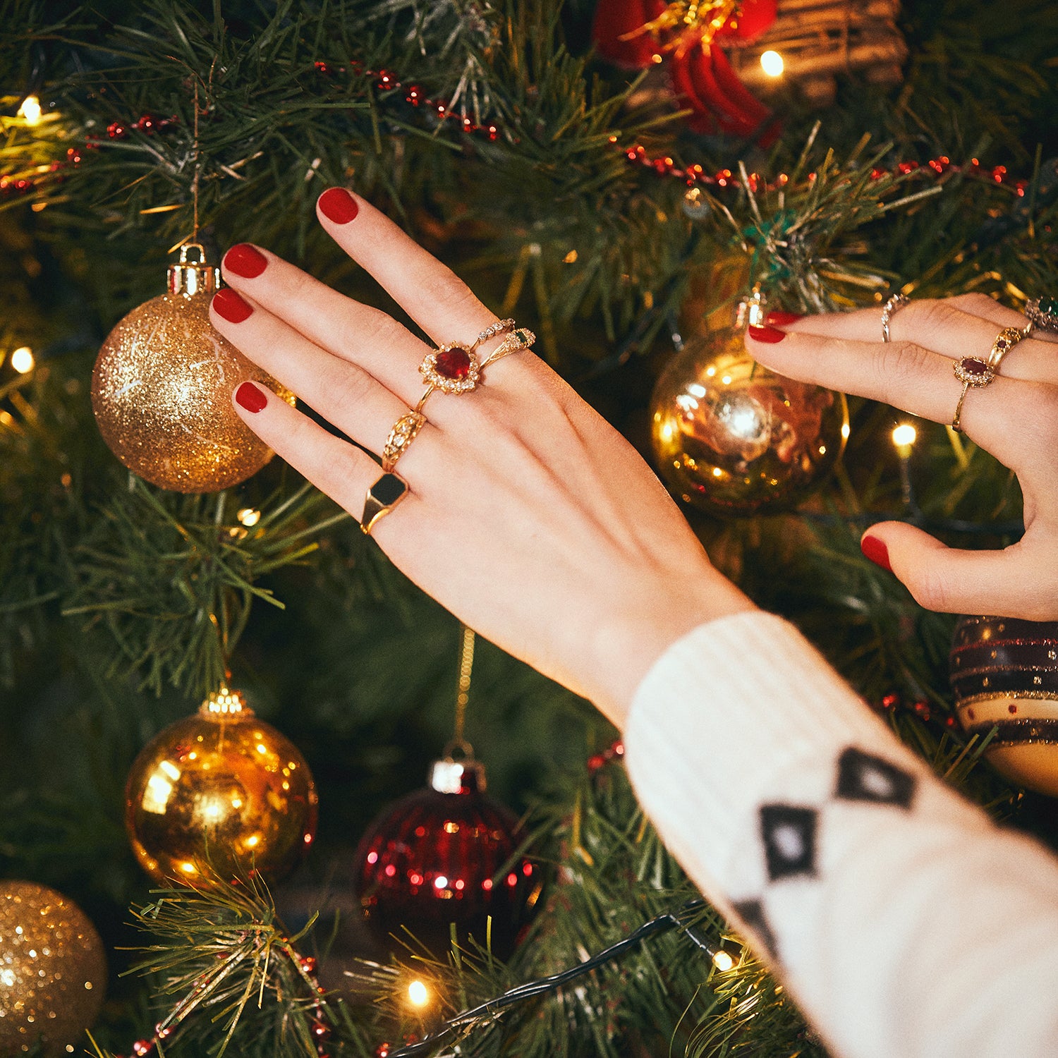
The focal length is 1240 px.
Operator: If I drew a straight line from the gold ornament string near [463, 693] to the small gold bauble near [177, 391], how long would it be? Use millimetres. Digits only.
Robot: 201
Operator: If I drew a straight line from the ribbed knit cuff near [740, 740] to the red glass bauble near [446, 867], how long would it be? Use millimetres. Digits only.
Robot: 182
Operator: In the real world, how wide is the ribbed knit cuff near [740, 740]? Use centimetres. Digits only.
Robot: 7.7
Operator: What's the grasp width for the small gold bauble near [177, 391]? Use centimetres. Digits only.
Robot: 6.8
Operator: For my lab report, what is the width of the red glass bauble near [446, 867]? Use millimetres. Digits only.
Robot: 76
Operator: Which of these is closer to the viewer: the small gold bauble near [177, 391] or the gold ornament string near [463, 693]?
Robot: small gold bauble
